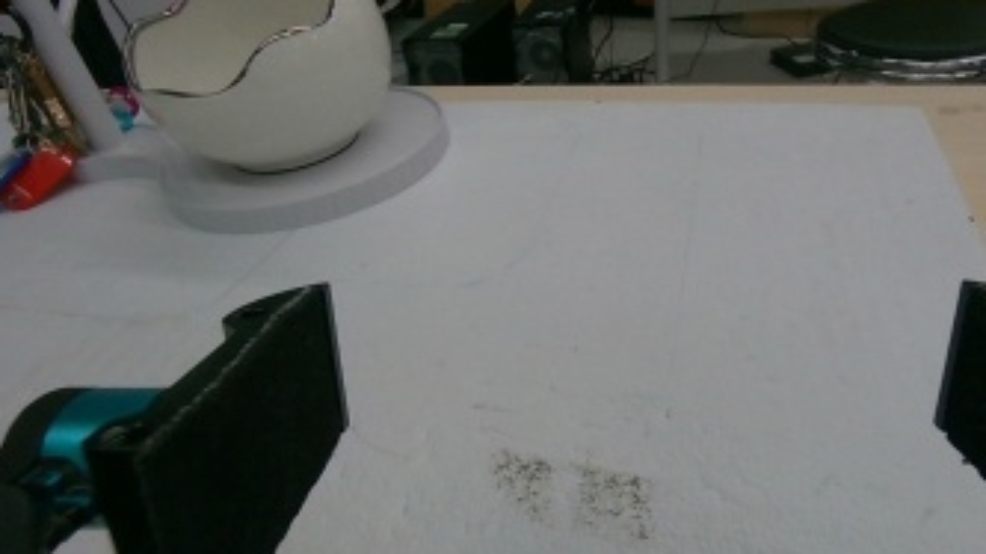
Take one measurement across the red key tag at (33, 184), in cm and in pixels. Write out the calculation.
Physical size ≈ 4.6 cm
Opposite edges: (13, 209), (64, 148)
Apparent size = √((64 - 13)² + (209 - 148)²) = 80 px
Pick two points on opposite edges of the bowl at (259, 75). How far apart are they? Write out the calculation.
Physical size ≈ 12.3 cm
Opposite edges: (155, 119), (375, 9)
Apparent size = √((375 - 155)² + (119 - 9)²) = 246 px
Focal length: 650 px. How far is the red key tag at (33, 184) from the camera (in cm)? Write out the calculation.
Distance from the camera = focal length × physical size / apparent size = 650 × 4.6 / 80 = 37.4 cm
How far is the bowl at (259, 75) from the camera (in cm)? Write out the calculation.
Distance from the camera = focal length × physical size / apparent size = 650 × 12.3 / 246 = 32.5 cm
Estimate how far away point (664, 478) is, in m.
0.194
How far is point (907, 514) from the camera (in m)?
0.177
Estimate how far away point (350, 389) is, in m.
0.235
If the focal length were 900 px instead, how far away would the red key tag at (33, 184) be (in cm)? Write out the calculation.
Distance from the camera = focal length × physical size / apparent size = 900 × 4.6 / 80 = 51.8 cm
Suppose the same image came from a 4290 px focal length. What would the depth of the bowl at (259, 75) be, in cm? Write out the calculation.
Distance from the camera = focal length × physical size / apparent size = 4290 × 12.3 / 246 = 214.5 cm
